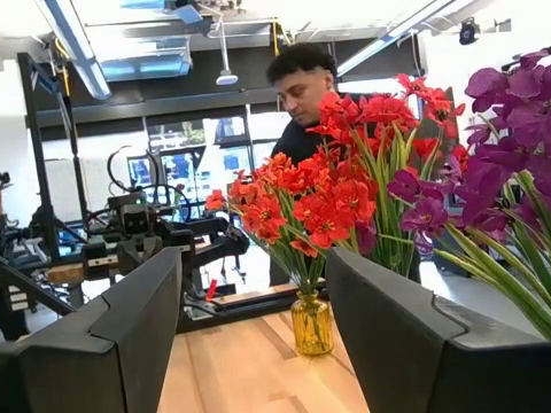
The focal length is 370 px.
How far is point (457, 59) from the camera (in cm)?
467.4
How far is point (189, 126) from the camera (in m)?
4.943
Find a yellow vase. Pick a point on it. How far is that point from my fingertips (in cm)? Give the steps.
Where the fingertips would meet: pixel (264, 266), depth ≈ 10.9 cm
Yellow vase: pixel (310, 309), depth ≈ 59.0 cm
Forward = object depth - fingertip depth = 59.0 - 10.9 = 48.1 cm
Right of the fingertips ≈ 12.0 cm
Down from the fingertips ≈ 15.0 cm
Straight-line distance = sqrt(forward^2 + right^2 + down^2) = sqrt(48.1^2 + 12.0^2 + 15.0^2) = 51.8 cm
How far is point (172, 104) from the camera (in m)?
4.915
